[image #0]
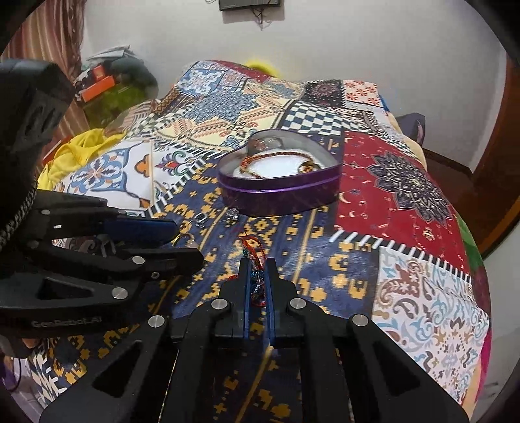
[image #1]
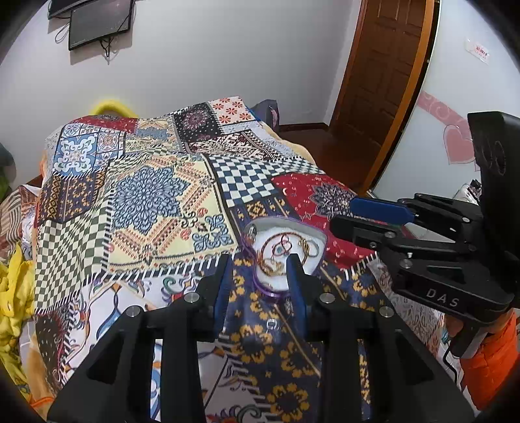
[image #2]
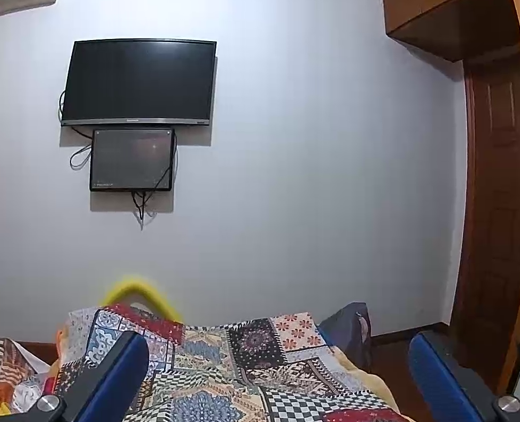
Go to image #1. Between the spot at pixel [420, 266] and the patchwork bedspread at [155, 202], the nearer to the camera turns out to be the spot at pixel [420, 266].
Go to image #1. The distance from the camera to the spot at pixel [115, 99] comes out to 33.8 in.
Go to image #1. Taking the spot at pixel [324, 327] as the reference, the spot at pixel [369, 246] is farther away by 1.9 in.
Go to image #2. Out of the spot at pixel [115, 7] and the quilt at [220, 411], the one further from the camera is the spot at pixel [115, 7].
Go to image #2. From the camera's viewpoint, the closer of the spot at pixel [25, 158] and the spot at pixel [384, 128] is the spot at pixel [25, 158].
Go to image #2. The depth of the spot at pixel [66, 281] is 55.3 in.
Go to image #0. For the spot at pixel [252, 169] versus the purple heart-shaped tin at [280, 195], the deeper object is the spot at pixel [252, 169].
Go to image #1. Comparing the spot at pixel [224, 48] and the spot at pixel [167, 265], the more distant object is the spot at pixel [224, 48].
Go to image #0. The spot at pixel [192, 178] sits 7.9 in from the camera.
